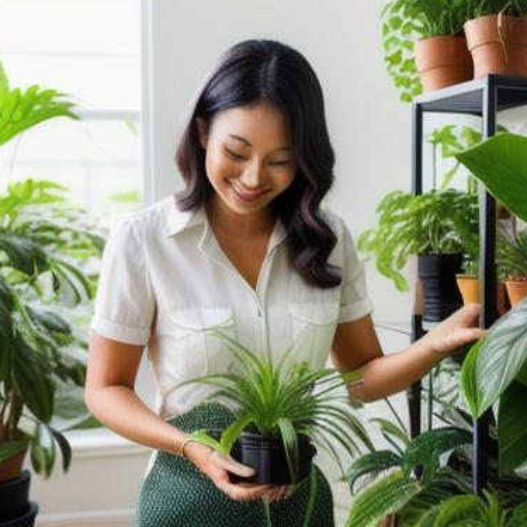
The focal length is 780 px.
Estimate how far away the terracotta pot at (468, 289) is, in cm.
183.2
